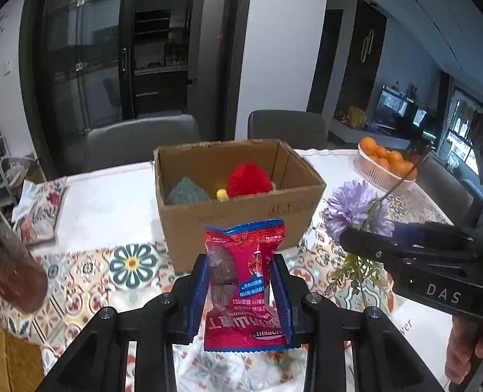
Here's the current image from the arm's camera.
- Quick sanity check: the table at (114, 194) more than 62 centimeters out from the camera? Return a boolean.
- false
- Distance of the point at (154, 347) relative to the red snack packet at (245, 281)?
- 5.6 centimeters
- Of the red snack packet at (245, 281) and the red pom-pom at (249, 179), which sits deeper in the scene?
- the red pom-pom
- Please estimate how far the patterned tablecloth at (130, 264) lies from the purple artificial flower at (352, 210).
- 33.8 centimeters
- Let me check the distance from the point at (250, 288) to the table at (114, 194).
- 46.9 centimeters
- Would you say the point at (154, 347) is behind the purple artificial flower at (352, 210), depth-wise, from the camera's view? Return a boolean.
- false
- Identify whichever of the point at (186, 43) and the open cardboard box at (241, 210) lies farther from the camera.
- the point at (186, 43)
